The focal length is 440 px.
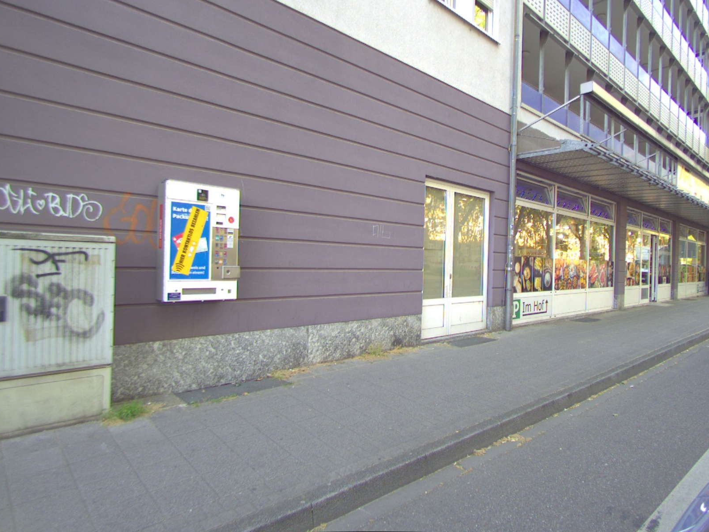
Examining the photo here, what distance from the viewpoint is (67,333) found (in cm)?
334

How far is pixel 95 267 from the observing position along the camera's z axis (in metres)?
3.46

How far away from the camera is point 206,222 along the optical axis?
13.4ft

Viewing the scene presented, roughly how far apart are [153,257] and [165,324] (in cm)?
60

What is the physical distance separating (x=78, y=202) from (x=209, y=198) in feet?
3.31

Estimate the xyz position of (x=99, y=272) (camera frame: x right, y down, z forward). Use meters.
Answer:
(-1.96, 0.05, 3.47)

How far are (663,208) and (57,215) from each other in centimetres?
1726

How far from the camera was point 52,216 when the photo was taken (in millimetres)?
3554

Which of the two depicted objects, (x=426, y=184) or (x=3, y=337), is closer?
(x=3, y=337)

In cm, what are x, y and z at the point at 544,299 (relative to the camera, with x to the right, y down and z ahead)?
(412, 69, 934)

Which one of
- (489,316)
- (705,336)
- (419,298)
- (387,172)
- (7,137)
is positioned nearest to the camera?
(7,137)

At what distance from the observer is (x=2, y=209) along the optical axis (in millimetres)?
3342

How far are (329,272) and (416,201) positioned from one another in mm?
1854

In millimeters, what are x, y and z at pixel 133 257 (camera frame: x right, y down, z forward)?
(-1932, -75, 3938)

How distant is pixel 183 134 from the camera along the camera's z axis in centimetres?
418

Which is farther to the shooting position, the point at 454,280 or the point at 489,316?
the point at 489,316

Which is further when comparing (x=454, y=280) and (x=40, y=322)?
(x=454, y=280)

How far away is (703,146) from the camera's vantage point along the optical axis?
62.2 feet

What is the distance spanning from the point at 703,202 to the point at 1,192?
17.0 metres

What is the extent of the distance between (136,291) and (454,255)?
194 inches

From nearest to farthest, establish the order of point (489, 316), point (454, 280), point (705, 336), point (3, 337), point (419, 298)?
point (3, 337) < point (419, 298) < point (454, 280) < point (489, 316) < point (705, 336)

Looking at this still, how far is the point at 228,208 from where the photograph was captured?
4.21m

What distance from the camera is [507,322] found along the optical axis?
8.05 metres
